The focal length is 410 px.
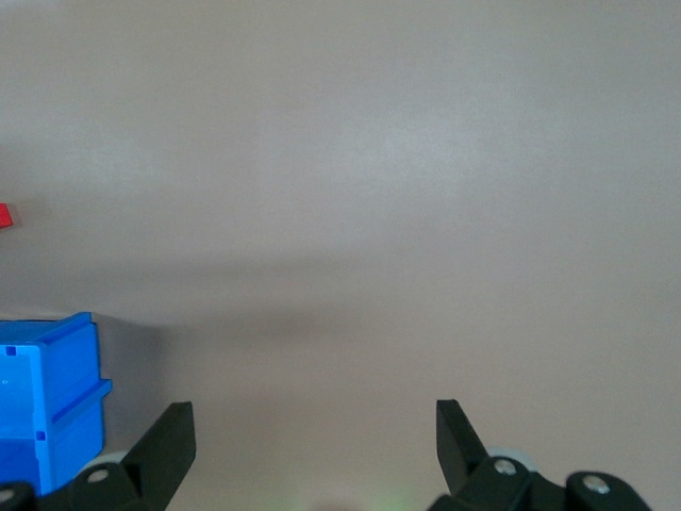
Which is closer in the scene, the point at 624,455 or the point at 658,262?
the point at 658,262

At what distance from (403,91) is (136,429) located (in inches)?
27.85

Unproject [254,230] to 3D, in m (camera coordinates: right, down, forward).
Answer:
(-0.138, -0.042, 0.646)

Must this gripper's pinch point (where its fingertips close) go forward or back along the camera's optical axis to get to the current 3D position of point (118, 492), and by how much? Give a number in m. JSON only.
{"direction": "back", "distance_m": 0.067}

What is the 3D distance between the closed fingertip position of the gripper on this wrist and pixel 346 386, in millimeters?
537

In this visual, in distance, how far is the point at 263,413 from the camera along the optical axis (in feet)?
2.259

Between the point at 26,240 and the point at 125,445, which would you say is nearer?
the point at 26,240

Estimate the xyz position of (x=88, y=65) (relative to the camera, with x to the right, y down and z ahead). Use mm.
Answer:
(-386, -291, 619)

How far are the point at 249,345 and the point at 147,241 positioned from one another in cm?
23.4

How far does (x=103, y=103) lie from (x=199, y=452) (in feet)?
1.935

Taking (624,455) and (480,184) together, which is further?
(624,455)

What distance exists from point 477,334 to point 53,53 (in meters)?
0.784

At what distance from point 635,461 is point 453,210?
523 mm

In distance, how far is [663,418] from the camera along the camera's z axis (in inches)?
26.32

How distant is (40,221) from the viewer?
2.151ft

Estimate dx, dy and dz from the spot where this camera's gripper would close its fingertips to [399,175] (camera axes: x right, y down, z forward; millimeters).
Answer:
(97, -185, 464)

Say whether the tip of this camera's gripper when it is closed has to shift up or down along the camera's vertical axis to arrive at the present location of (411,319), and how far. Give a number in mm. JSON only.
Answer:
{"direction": "down", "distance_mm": 40}

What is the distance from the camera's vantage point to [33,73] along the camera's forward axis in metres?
0.623

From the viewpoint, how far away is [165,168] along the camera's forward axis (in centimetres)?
63.7

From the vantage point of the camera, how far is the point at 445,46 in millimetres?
599

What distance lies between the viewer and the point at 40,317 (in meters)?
0.679

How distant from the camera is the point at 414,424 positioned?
2.240 feet

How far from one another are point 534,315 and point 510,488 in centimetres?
61.7

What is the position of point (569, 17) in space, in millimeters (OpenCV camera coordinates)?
(327, -346, 589)

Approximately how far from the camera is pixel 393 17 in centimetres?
59.6
